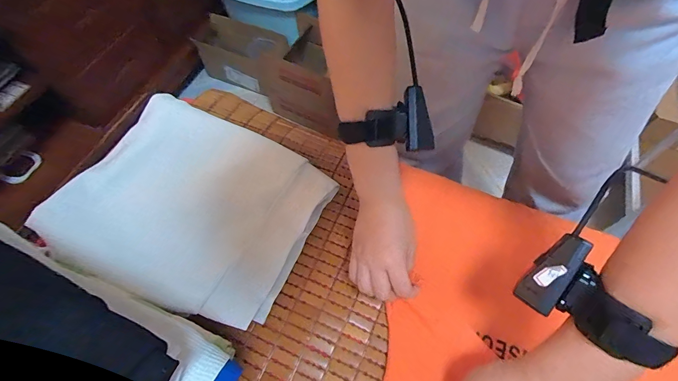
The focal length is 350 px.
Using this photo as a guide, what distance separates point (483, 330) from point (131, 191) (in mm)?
471

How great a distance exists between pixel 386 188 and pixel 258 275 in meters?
0.182

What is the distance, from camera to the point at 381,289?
37.7 centimetres

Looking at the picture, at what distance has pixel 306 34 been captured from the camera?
1097 mm

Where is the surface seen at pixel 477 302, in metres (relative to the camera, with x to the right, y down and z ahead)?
(0.164, 0.133, 0.417)

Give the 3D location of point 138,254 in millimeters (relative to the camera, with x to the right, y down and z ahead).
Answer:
(-241, 77, 425)

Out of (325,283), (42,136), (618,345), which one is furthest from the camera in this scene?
(42,136)

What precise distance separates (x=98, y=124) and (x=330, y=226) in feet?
3.026

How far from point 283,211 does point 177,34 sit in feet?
3.381

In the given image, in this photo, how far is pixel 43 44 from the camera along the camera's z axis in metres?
0.813

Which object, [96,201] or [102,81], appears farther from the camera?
[102,81]

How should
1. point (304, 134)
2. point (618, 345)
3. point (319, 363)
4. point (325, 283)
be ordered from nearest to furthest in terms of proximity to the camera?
point (618, 345), point (319, 363), point (325, 283), point (304, 134)

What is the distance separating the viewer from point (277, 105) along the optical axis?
1.159m

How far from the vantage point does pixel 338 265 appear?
450 millimetres

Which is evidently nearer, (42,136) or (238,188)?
(238,188)

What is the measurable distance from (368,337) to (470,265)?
0.505ft

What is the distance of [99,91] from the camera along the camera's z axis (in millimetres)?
1017

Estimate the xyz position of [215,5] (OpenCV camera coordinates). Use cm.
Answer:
(-44.3, -66.5, 126.2)

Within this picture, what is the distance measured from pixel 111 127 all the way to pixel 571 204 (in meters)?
1.186

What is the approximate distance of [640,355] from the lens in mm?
239

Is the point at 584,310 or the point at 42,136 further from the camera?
the point at 42,136

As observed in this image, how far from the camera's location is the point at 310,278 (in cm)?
44.4

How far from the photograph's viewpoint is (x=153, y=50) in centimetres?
112.0
